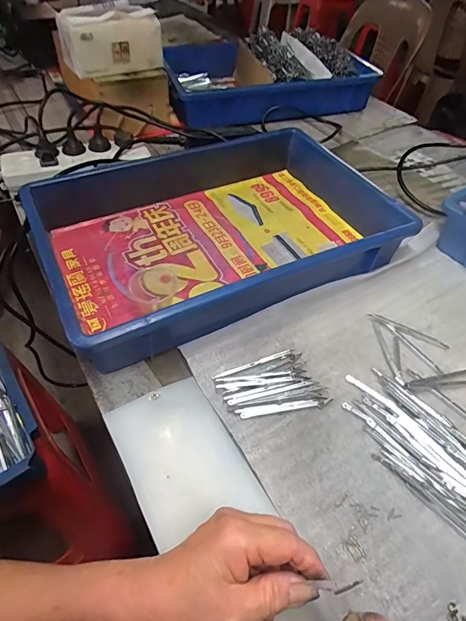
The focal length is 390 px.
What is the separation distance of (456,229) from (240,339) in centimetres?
32.8

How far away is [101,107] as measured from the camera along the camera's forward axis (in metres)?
0.605

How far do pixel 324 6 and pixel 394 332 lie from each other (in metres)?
2.189

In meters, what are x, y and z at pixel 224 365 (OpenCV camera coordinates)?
(-0.009, 0.057, 0.413)

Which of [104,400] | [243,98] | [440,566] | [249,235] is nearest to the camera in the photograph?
[440,566]

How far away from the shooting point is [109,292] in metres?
0.470

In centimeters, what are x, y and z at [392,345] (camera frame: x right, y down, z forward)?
(18.1, 3.9, 44.7)

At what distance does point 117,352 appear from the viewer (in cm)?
36.6

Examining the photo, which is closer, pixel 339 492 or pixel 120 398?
pixel 339 492

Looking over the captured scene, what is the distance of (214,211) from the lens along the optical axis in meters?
0.586

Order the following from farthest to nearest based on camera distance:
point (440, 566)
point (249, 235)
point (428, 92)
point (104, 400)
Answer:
point (428, 92)
point (249, 235)
point (104, 400)
point (440, 566)

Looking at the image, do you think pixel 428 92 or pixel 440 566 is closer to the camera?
pixel 440 566

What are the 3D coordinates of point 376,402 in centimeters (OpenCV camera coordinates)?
(14.4, 9.2, 39.5)

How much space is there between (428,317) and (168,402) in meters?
0.328

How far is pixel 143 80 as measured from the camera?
0.669 m

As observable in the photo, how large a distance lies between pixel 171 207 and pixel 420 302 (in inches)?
14.50

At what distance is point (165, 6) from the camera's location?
3.975 ft

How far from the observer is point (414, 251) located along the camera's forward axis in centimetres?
53.8

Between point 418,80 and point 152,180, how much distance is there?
1.607 meters

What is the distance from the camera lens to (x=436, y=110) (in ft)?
5.701

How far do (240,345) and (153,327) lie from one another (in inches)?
4.09

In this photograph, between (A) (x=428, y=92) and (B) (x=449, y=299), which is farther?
(A) (x=428, y=92)

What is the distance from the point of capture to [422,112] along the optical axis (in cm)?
175.1
